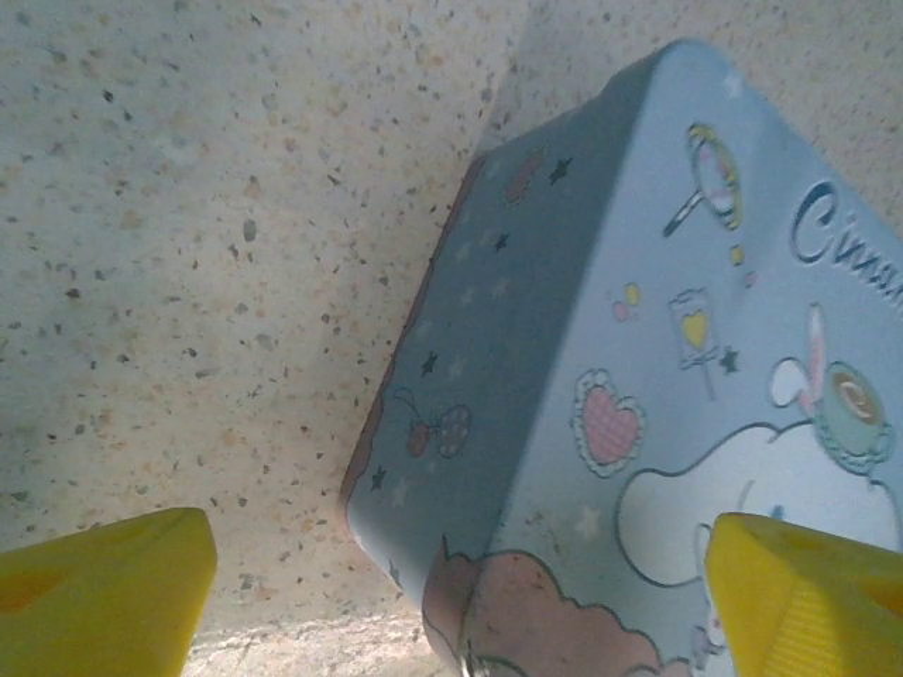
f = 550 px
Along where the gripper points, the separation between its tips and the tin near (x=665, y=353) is 24 mm.
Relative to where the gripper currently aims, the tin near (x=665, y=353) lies 38 mm right and 23 mm up.
